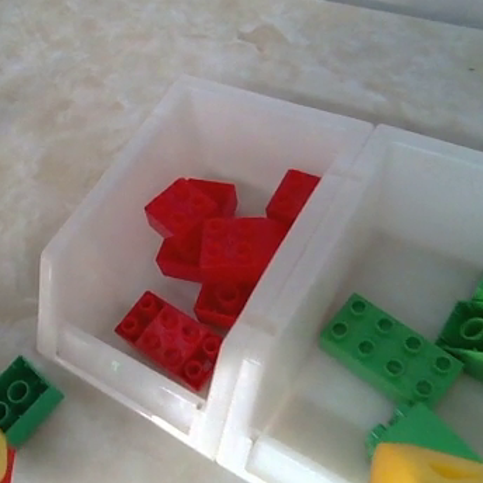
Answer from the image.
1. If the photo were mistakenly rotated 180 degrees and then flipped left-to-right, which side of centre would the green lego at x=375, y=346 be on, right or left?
right
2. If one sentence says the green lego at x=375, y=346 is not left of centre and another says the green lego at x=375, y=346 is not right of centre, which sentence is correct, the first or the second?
the first
